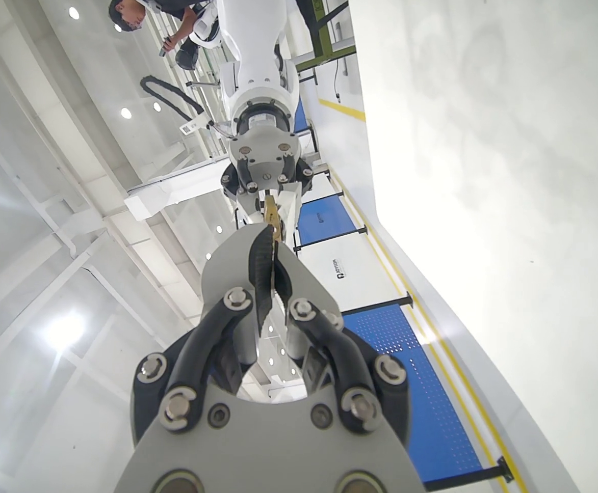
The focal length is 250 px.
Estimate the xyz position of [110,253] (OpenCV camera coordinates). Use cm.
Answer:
(-289.7, 11.5, 345.5)

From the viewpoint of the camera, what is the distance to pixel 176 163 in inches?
204.52

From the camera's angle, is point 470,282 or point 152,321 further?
point 152,321

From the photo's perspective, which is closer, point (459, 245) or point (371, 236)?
point (459, 245)

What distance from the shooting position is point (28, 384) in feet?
6.873

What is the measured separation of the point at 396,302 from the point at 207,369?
9.313ft

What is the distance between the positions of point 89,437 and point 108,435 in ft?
0.945

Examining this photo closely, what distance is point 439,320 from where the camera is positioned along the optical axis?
6.782 ft

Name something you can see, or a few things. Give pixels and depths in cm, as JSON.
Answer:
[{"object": "padlock", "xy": [271, 210], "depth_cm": 17.5}]

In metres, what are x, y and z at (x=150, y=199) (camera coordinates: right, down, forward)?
(-2.341, -0.745, 3.612)

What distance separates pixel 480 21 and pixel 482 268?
29.4cm

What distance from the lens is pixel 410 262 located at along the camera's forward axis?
94.76 inches

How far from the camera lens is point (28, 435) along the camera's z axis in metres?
1.967

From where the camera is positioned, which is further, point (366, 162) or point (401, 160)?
point (366, 162)

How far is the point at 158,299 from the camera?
4303 millimetres

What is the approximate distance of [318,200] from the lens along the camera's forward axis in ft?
16.055

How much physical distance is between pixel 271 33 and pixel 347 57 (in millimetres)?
2809

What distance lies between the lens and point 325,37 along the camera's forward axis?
1.397m
